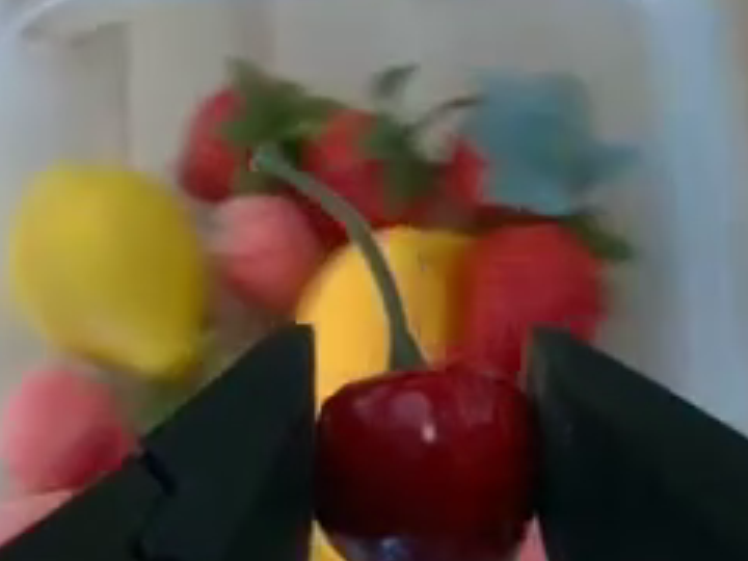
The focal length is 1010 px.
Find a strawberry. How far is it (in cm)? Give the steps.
Location: (531, 272)
Endpoints: (459, 299), (603, 299)
Apparent size = 603 - 459 = 144 px
Actual size ~ 2.9 cm
Depth = focal length * actual size / apparent size = 1010 * 2.9 / 144 = 20.3 cm
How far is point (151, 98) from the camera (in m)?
0.296
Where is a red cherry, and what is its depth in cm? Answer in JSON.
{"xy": [428, 431], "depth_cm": 9.4}
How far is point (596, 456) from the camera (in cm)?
8.3
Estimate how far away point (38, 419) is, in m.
0.213
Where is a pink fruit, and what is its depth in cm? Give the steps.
Location: (60, 444)
Endpoints: (6, 468), (110, 393)
Apparent size = sqrt((110 - 6)**2 + (468 - 393)**2) = 128 px
Actual size ~ 2.6 cm
Depth = focal length * actual size / apparent size = 1010 * 2.6 / 128 = 20.5 cm
